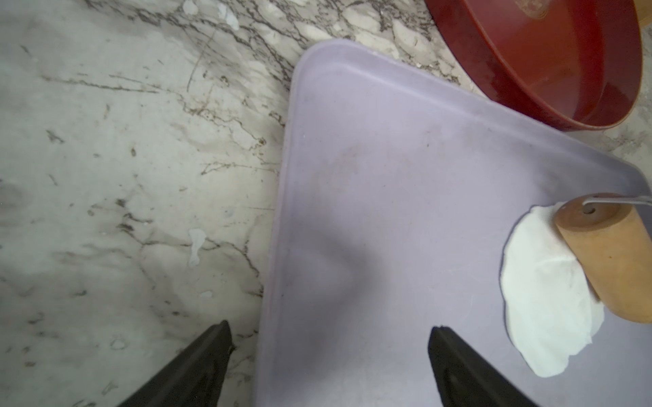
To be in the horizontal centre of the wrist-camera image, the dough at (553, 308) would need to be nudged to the left.
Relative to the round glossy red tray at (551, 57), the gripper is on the left.
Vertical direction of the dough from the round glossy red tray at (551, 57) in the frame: down
